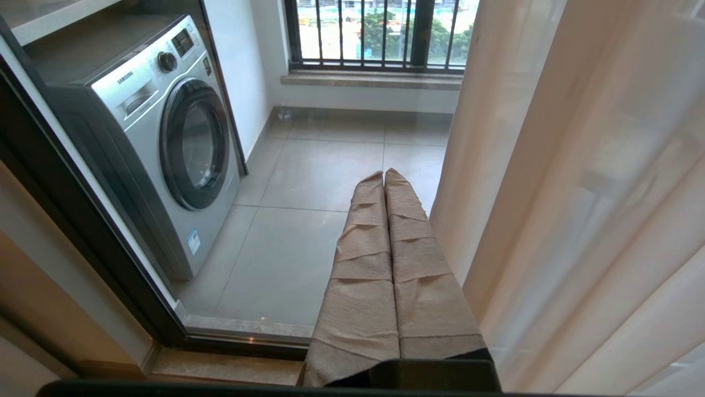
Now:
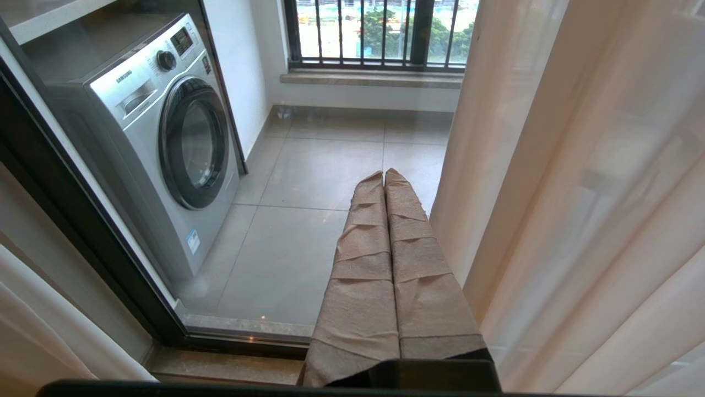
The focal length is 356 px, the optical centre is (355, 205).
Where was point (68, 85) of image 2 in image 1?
[69, 86]
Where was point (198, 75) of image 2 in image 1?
[198, 77]
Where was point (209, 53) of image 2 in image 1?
[210, 54]
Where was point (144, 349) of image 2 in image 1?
[144, 349]
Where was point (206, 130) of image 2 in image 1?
[207, 131]
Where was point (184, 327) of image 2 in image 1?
[185, 328]
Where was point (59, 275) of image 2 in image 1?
[60, 275]
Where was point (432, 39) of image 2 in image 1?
[432, 41]
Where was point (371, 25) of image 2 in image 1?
[371, 26]
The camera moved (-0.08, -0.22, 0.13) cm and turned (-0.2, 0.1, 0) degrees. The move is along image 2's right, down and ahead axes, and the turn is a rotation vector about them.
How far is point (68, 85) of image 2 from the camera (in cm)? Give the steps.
In image 1: (69, 86)
Lens distortion: small
With the camera's turn undone = (69, 86) rotated by (0.2, -0.1, 0) degrees = (68, 84)
Shift in y = 84 - 85 = -1 px, too small to triangulate
Depth by eye ≈ 79.0 cm
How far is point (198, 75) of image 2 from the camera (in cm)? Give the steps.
In image 1: (198, 77)
Lens distortion: small
With the camera's turn undone = (198, 77) rotated by (0.2, -0.1, 0) degrees = (197, 75)
Shift in x = 197 - 198 = -1 px, too small to triangulate
Depth by eye ≈ 115.6 cm
